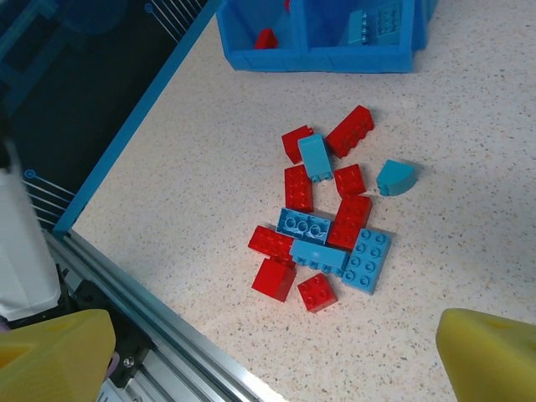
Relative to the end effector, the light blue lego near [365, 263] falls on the right.
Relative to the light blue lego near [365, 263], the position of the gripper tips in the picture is lower.
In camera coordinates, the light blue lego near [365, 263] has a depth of 13.6 in.
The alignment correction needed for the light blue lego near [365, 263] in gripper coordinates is 3.9 in right and 5.4 in down.
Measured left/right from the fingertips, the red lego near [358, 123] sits 4.3 in right.
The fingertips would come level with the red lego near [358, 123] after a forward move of 13.6 in.
